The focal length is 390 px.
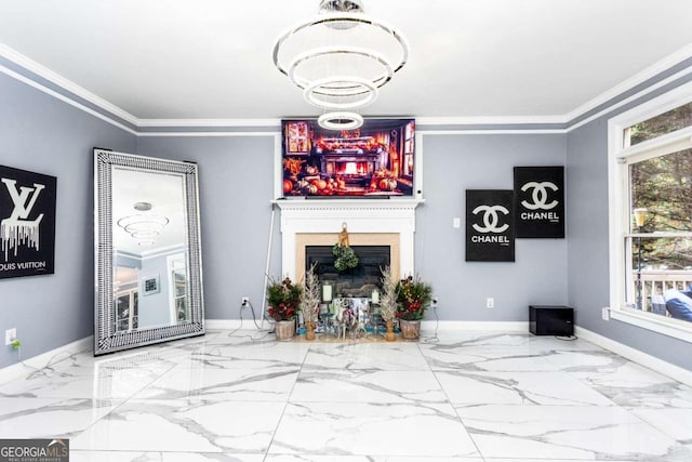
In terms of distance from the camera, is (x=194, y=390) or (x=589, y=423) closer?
(x=589, y=423)

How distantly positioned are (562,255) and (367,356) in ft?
9.03

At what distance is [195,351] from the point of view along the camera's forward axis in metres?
3.85

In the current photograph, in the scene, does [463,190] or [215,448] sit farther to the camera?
[463,190]

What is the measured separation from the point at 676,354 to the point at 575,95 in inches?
102

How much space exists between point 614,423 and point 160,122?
5.26 meters

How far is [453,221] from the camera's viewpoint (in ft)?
15.4

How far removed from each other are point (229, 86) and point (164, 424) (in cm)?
298

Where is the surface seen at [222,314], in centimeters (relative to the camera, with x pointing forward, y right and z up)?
(473, -152, -102)

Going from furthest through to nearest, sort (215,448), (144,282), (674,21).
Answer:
(144,282), (674,21), (215,448)

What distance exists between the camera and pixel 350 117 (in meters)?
2.96

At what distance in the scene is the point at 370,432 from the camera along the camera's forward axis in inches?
87.5

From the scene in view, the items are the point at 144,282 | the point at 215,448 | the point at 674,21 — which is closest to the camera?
the point at 215,448

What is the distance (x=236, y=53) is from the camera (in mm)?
3166

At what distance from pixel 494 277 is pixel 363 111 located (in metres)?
2.52

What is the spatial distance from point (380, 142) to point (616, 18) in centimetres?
248

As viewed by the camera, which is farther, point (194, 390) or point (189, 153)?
point (189, 153)

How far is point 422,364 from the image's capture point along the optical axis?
3.45 m

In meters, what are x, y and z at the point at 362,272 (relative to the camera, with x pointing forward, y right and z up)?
(4.78, 0.21, -0.51)

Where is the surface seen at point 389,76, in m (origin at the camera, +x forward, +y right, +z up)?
(2.41, 0.27, 0.96)

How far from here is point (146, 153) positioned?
15.8ft

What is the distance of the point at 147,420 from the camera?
93.0 inches

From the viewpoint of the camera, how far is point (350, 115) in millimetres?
2916
